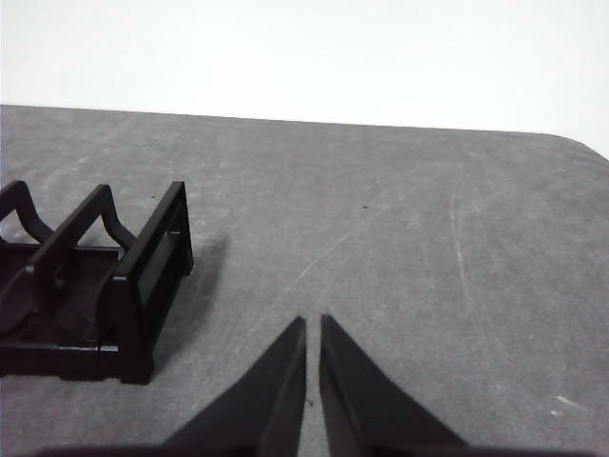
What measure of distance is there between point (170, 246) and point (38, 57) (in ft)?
1.832

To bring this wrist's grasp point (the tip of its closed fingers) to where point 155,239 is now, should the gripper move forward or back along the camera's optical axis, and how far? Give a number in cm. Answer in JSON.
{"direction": "forward", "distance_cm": 13.5}

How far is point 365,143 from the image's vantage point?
64.1cm

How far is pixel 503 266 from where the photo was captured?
0.382 m

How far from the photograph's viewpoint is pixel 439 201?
488mm

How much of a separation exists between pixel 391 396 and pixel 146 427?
20.1 cm

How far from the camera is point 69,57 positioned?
0.664 m

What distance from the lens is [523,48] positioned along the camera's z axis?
65.5 cm

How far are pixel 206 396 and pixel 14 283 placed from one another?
0.151m

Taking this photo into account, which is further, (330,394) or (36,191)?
(36,191)

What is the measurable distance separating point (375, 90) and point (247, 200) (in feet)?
1.117

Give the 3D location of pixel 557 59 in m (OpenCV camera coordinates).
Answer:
(0.377, -0.258, 0.663)

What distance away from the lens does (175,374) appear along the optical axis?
263 millimetres

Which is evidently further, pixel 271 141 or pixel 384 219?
pixel 271 141

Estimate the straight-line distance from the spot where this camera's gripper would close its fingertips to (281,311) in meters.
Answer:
0.197

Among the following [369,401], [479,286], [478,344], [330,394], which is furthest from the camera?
[479,286]

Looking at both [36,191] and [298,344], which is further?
[36,191]

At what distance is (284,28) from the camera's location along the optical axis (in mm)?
641

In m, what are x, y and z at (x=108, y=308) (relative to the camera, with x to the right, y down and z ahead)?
(-0.127, 0.051, 0.270)

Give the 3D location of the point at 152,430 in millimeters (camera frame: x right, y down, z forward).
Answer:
(-85, 109, 231)

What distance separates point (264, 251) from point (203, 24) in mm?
430

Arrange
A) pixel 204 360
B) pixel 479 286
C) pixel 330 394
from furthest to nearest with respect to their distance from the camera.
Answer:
pixel 479 286 > pixel 204 360 > pixel 330 394

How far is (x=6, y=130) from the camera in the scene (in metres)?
0.597

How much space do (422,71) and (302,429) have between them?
591 mm

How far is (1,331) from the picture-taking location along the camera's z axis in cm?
25.3

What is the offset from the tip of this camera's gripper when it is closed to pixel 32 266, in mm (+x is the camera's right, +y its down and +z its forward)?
(-143, -10, 97)

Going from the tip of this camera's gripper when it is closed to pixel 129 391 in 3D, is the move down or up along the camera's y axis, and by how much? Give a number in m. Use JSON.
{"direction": "down", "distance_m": 0.066}
